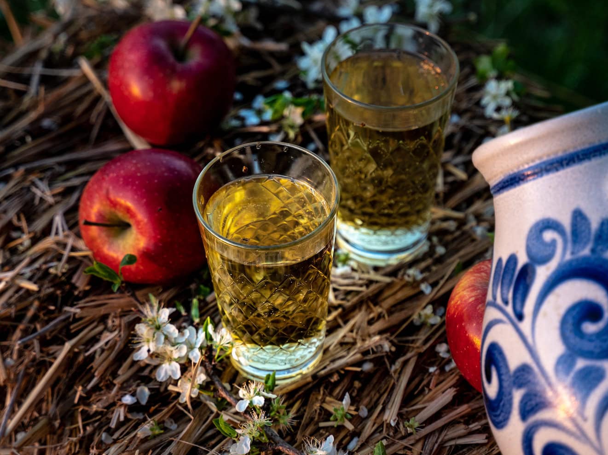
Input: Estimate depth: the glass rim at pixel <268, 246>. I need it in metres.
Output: around 0.499 metres
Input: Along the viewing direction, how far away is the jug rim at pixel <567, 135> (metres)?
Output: around 0.458 metres
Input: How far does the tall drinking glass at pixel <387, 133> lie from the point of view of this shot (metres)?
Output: around 0.579 metres
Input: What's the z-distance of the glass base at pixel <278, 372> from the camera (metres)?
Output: around 0.577 metres
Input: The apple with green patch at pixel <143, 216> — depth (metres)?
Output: around 0.593 metres
